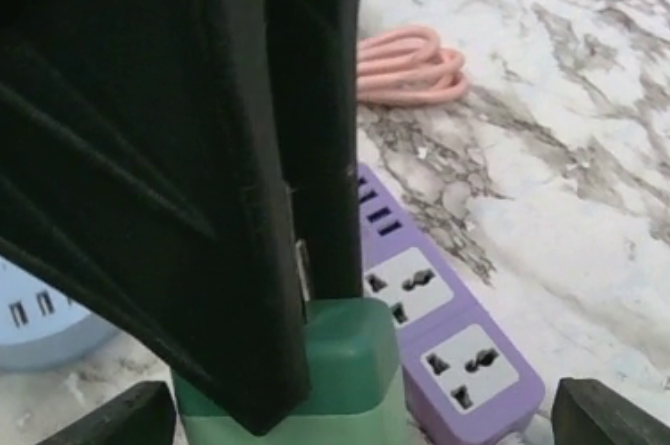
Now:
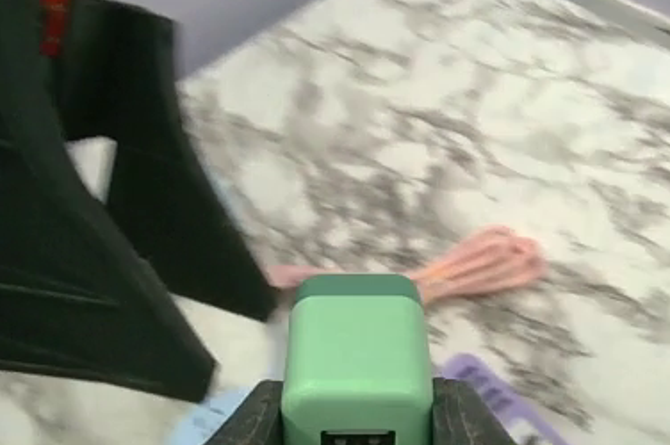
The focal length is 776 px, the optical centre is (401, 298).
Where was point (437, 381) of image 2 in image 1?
moved
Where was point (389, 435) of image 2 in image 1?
moved
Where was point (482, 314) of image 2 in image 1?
[382, 128]
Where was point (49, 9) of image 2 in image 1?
moved
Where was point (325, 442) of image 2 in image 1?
moved
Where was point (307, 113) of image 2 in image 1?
out of view
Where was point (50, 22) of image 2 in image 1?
moved
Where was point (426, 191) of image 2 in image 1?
out of view
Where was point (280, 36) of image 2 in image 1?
out of view
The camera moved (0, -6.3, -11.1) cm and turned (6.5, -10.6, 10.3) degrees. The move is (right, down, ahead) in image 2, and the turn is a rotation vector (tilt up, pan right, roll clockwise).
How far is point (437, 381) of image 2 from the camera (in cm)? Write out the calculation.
In image 1: it moved, so can't triangulate
Estimated depth ~ 13.8 cm
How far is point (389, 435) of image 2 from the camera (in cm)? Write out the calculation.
In image 1: it moved, so can't triangulate
Estimated depth ~ 13.0 cm
